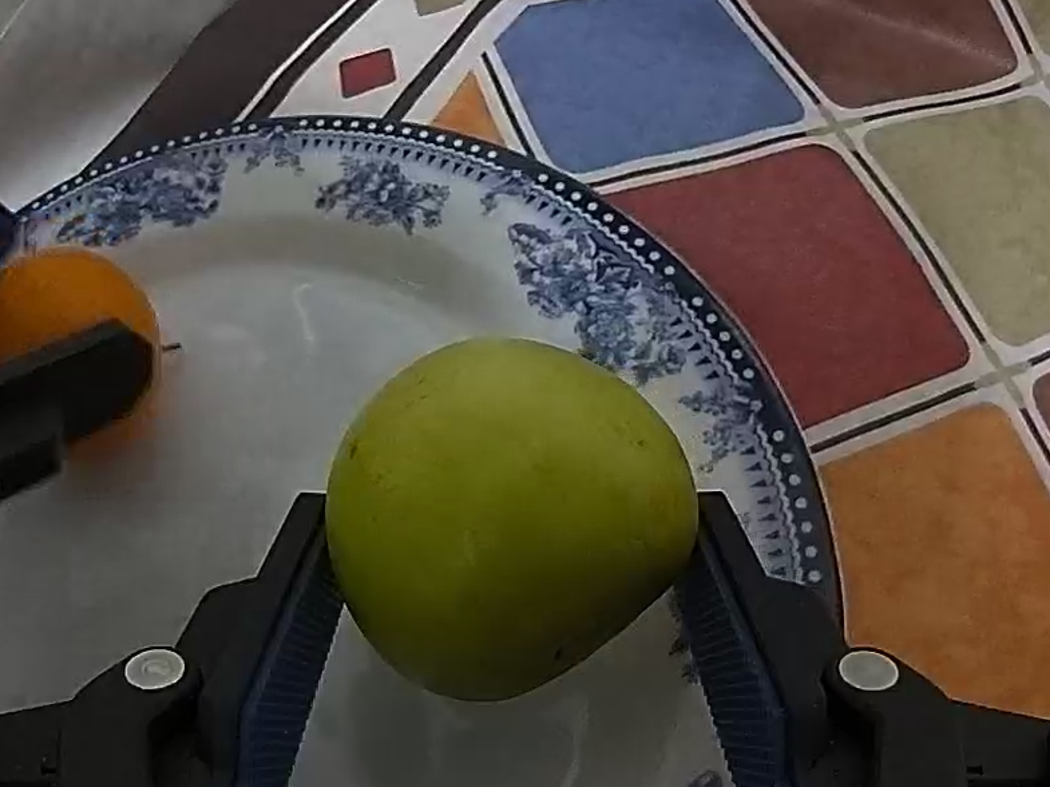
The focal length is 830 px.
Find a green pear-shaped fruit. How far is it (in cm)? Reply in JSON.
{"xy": [508, 517], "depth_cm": 8.6}
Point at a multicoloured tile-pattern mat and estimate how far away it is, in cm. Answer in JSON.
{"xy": [833, 253], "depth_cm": 17.4}
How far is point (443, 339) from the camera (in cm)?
16.2
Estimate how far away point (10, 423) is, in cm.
10.5
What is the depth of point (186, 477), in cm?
15.1
